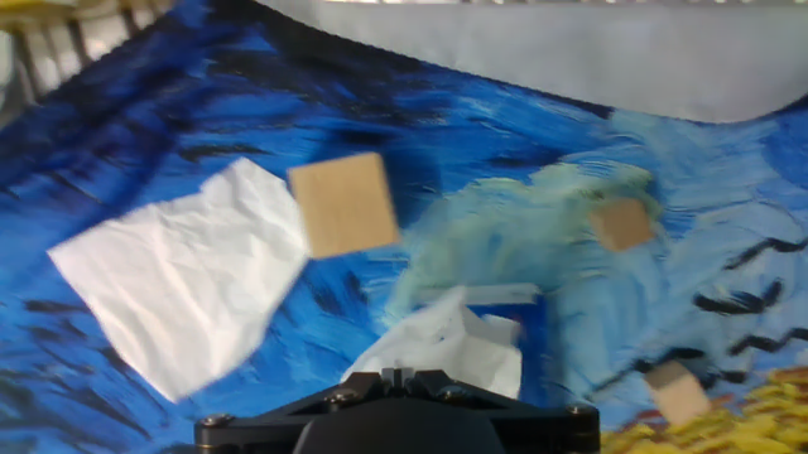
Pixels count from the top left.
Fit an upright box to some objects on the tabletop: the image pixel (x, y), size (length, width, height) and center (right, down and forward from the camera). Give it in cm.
wooden block: [619, 226]; [3.0, 2.9, 2.8]; [15.8, -0.1, 41.5] cm
wooden block: [677, 394]; [3.4, 3.3, 2.8]; [20.3, 12.5, 43.1] cm

